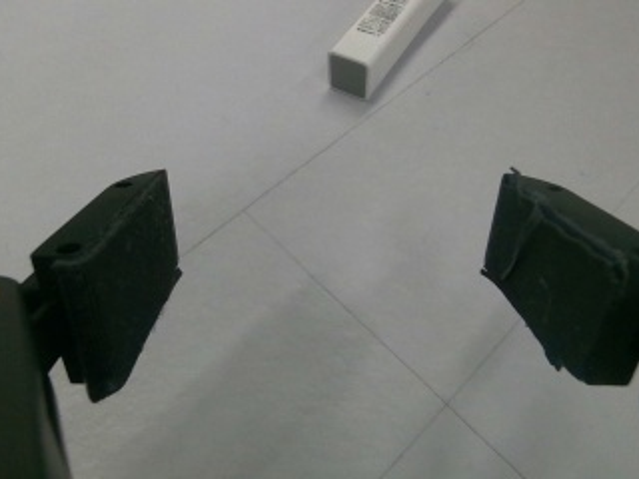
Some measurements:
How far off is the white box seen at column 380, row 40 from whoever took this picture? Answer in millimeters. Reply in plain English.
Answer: Depth: 174 mm.
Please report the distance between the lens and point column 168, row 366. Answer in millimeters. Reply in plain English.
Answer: 130 mm or so.
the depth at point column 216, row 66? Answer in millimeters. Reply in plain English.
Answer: Looks like 201 mm.
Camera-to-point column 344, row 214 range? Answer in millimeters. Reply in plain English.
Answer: The depth is 157 mm.
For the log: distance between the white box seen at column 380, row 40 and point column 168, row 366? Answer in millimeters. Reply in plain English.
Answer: approx 145 mm
